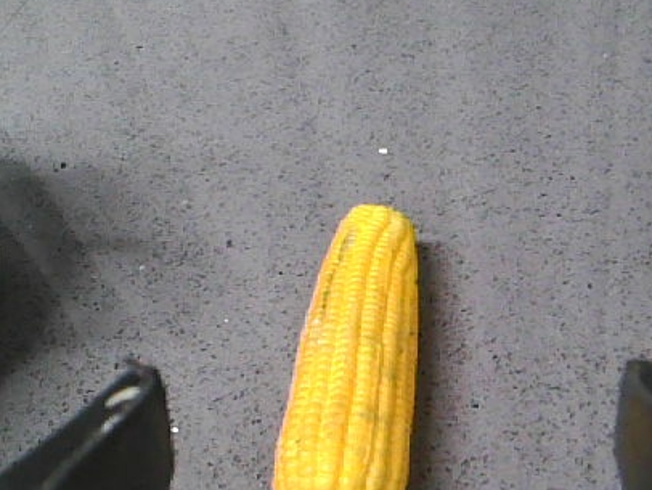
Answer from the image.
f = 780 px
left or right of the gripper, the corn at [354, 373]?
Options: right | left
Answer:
left
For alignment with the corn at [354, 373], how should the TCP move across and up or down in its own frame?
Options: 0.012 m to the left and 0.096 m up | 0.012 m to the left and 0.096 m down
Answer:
0.012 m to the left and 0.096 m down
